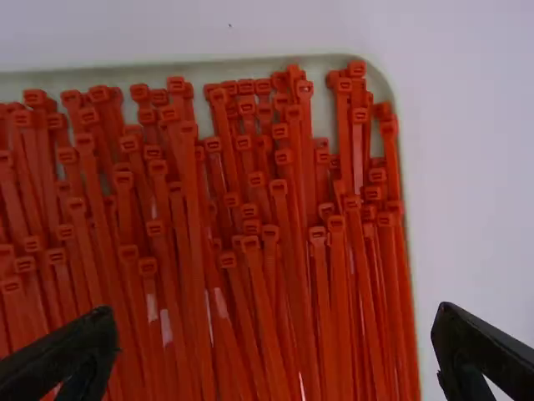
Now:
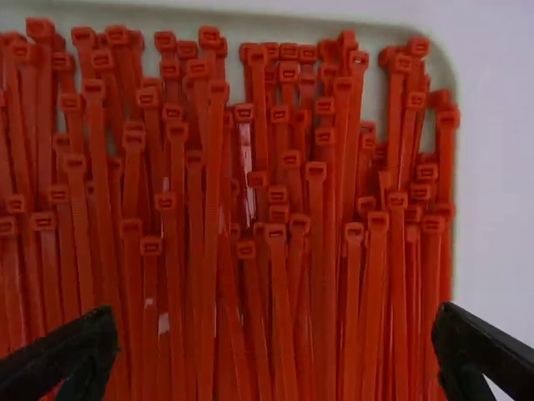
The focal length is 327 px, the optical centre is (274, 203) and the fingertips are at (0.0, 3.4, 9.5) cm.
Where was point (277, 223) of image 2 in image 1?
[251, 235]
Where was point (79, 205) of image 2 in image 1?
[84, 239]
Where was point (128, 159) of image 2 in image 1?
[119, 196]
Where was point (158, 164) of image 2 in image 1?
[146, 196]
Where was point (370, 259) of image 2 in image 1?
[334, 256]
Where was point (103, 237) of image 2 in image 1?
[107, 264]
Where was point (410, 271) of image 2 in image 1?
[371, 264]
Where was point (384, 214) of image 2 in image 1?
[340, 217]
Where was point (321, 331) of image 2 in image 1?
[300, 324]
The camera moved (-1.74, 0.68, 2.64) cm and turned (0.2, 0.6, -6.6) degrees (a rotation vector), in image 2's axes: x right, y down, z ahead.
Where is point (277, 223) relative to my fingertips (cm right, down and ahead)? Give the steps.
Same point in image 1: (251, 235)
Lens distortion: small
Without the rotation = (251, 235) rotated by (-0.2, -0.6, 6.6) degrees = (244, 233)
Disparity in x = 244 − 277 = -33 px
Pixels from centre = 244 − 274 = -30 px
Depth = (focal length × move right − pixels from centre × move ahead) / disparity = (327 × (-1.74) − (-30) × 2.64) / (-33) = (-568.98 − (-79.2)) / (-33) = -489.78 / (-33) = 14.8 cm
Right of the camera = (x − centre x) × depth / focal length = (277 − 274) × 14.8 / 327 = 0.1 cm
Down from the camera = (y − centre y) × depth / focal length = (223 − 203) × 14.8 / 327 = 0.9 cm
From the fingertips = (right, down, depth) − fingertips = (0.1, 0.9, 14.8) − (0.0, 3.4, 9.5) = (0.1, -2.5, 5.3) cm
Between the fingers? no
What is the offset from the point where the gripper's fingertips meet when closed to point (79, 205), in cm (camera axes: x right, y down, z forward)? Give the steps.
Same point in image 1: (84, 239)
Lens distortion: small
Without the rotation = (84, 239) rotated by (-0.2, -0.6, 6.6) degrees = (76, 218)
Disparity in y = 218 − 205 = 13 px
Pixels from centre = 218 − 203 = 15 px
Depth = (focal length × move down − pixels from centre × move ahead) / disparity = (327 × 0.68 − 15 × 2.64) / 13 = (222.36 − 39.6) / 13 = 182.76 / 13 = 14.1 cm
Right of the camera = (x − centre x) × depth / focal length = (79 − 274) × 14.1 / 327 = -8.4 cm
Down from the camera = (y − centre y) × depth / focal length = (205 − 203) × 14.1 / 327 = 0.1 cm
From the fingertips = (right, down, depth) − fingertips = (-8.4, 0.1, 14.1) − (0.0, 3.4, 9.5) = (-8.4, -3.3, 4.6) cm
Between the fingers? no
